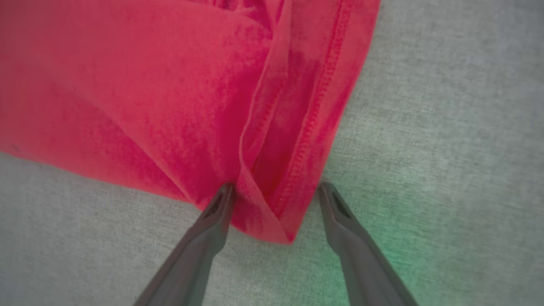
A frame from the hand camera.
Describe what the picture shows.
A piece of red fabric with a stitched seam lies on a grey surface, with two dark gripper fingers on either side of its corner.
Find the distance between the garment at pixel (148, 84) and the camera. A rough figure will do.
10 centimetres
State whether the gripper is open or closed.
The gripper is open.
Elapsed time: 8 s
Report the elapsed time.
8 seconds
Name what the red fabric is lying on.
A grey surface
